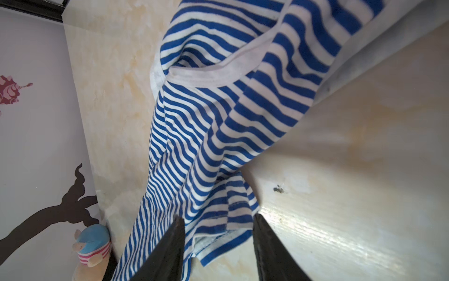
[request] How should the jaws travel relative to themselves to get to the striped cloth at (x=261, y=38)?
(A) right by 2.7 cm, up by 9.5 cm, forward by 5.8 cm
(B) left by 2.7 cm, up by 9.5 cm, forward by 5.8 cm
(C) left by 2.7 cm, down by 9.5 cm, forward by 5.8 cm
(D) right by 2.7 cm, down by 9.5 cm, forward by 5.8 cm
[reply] A
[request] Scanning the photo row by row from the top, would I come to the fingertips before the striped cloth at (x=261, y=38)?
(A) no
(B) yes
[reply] A
